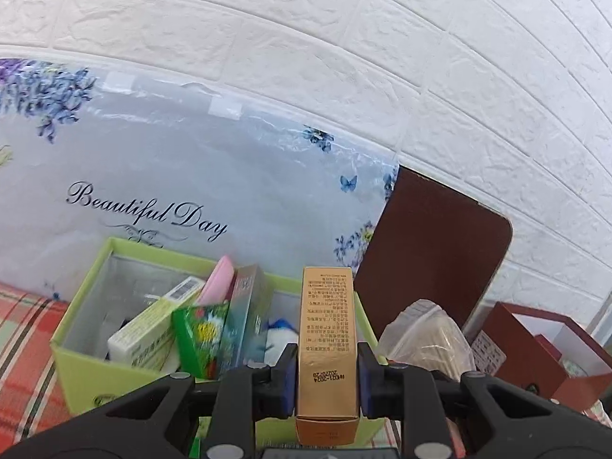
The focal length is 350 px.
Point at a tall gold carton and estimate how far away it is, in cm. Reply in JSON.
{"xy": [328, 347], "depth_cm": 13.2}
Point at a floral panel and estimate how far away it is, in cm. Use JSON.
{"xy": [182, 167], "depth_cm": 29.8}
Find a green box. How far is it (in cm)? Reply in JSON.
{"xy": [82, 338], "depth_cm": 23.6}
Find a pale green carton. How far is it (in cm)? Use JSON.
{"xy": [153, 324], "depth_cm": 24.3}
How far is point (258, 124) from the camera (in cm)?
29.9
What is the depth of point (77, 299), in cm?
22.6
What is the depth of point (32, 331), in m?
0.259
